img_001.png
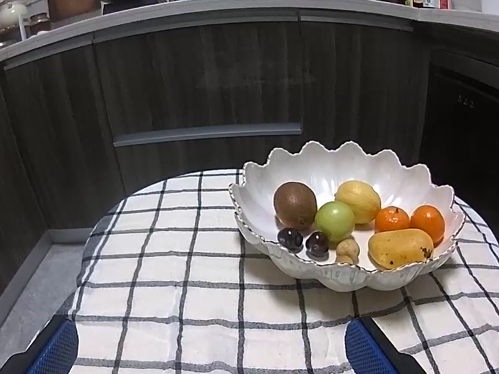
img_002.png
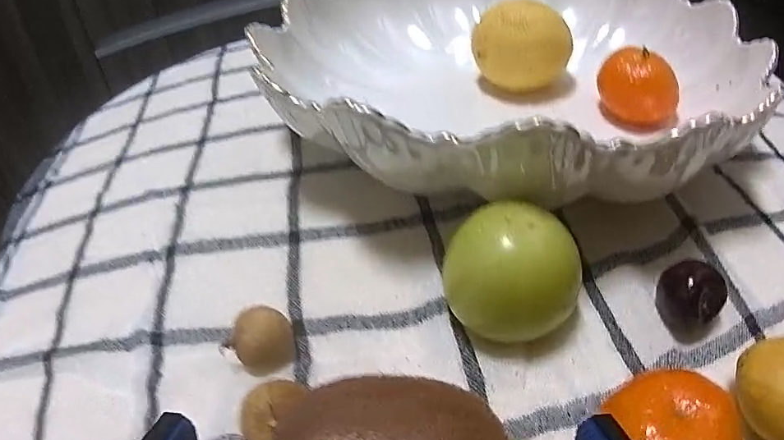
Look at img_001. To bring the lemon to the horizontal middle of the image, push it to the left.
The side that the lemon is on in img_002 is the right.
